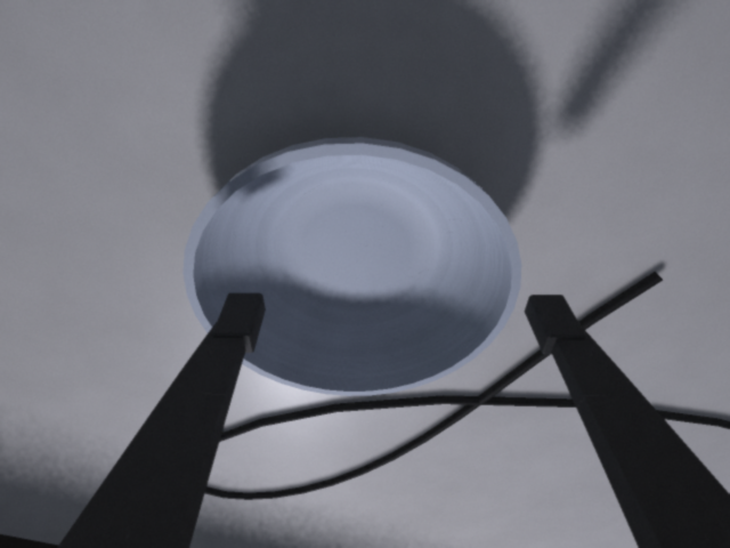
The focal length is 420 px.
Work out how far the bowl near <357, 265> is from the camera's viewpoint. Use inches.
6.3 inches
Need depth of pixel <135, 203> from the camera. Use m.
0.147 meters
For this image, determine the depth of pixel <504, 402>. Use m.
0.221 meters
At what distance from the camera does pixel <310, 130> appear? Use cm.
13.0 centimeters
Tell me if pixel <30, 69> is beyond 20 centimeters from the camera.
no
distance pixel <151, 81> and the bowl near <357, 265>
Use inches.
3.5 inches
